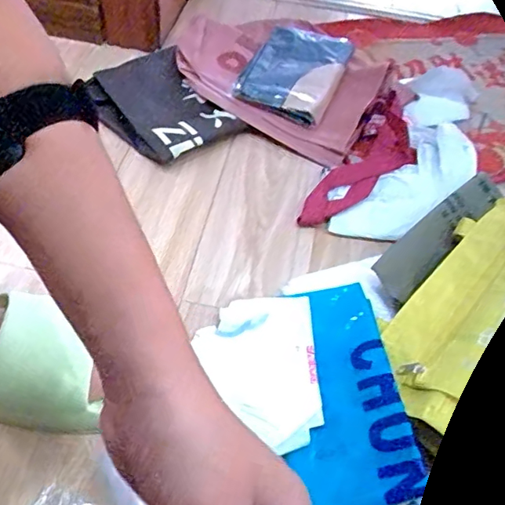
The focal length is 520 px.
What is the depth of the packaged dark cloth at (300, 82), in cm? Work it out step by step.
Edges: (312, 31), (275, 112)
Real span ≈ 12.8 cm
Apparent span = √((312 - 275)² + (112 - 31)²) = 89 px
Distance from the camera = focal length × real span / apparent span = 520 × 12.8 / 89 = 74.8 cm
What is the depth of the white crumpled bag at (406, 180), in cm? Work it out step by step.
Edges: (467, 75), (337, 235)
Real span ≈ 26.6 cm
Apparent span = √((467 - 337)² + (235 - 75)²) = 206 px
Distance from the camera = focal length × real span / apparent span = 520 × 26.6 / 206 = 67.1 cm
